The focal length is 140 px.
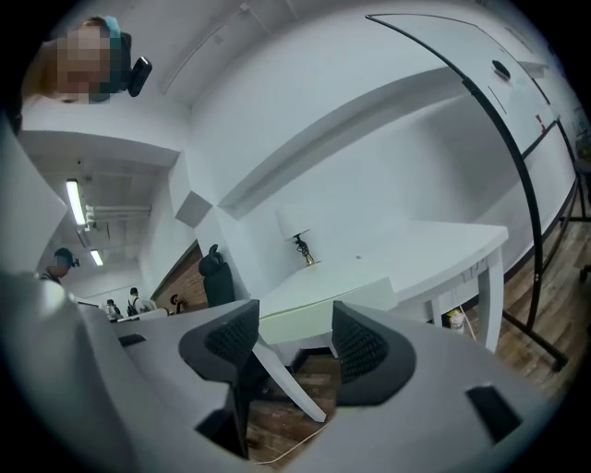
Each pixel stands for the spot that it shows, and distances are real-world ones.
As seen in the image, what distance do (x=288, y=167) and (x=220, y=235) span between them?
0.724m

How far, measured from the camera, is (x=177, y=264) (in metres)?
1.755

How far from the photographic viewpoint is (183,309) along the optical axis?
198.8 cm

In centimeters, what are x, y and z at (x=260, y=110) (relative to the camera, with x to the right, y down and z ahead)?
(-25.2, -89.5, 80.9)

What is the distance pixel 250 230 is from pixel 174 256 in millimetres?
1561

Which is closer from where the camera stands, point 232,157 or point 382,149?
point 382,149

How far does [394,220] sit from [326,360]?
3.701 ft

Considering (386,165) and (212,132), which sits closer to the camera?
(386,165)

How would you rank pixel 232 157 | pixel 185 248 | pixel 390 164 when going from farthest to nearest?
pixel 185 248 → pixel 232 157 → pixel 390 164

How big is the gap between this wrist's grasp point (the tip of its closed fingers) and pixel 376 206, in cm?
81.4

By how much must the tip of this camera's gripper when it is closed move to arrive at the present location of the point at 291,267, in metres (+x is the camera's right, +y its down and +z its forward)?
(-0.022, 0.198, 0.883)

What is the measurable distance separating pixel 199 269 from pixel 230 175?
0.775m

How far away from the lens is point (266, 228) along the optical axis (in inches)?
41.26

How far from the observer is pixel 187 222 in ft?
3.693

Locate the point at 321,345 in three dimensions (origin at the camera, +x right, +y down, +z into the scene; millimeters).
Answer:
(209, 890, 919)

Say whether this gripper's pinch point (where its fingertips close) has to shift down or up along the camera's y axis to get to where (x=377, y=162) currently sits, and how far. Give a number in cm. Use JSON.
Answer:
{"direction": "up", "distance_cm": 47.1}

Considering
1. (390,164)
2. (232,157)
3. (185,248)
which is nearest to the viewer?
(390,164)

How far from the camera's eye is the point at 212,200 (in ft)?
3.391

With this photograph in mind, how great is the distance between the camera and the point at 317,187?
86.5cm

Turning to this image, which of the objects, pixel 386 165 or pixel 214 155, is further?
pixel 214 155

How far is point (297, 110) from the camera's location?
0.703 metres

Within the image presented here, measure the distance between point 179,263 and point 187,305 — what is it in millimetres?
884

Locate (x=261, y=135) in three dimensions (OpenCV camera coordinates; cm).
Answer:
(-22.8, -66.2, 82.0)

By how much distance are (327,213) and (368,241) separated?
30.3 centimetres

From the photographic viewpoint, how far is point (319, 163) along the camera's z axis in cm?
84.5

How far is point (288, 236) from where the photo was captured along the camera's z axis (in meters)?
0.738

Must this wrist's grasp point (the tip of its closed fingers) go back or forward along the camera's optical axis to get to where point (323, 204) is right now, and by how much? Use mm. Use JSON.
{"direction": "forward", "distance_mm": 753}
